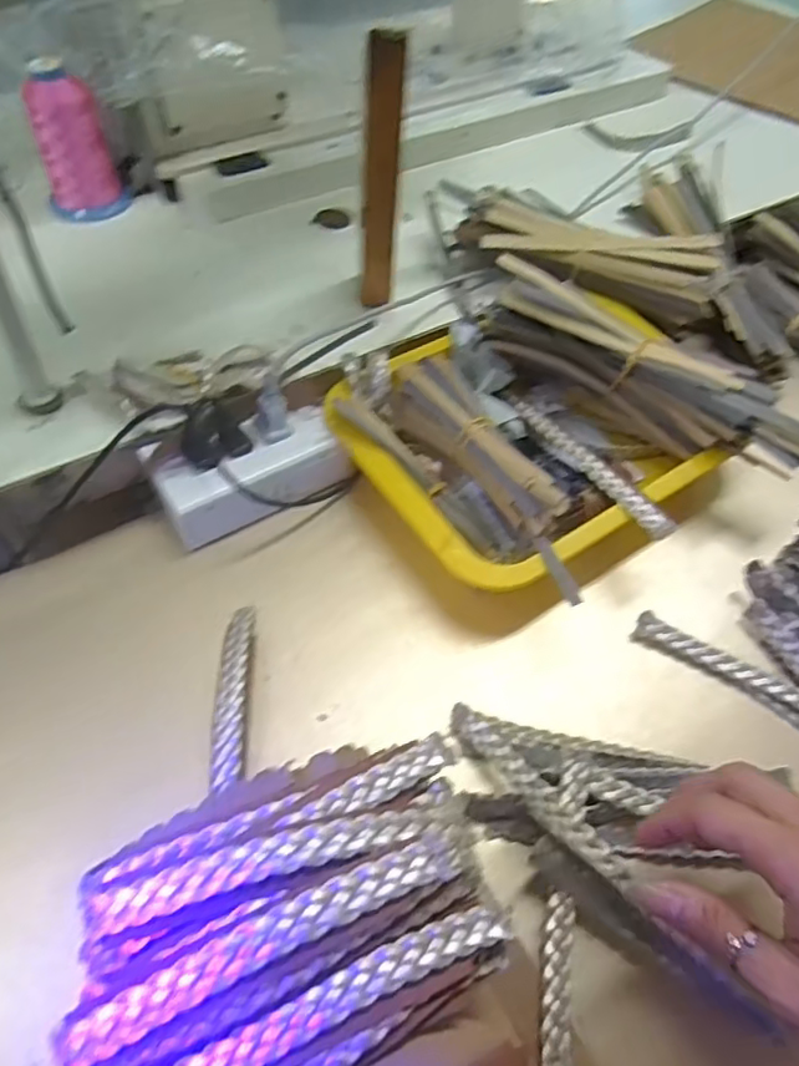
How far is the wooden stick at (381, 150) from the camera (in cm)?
47.4
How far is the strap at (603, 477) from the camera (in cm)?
47.5
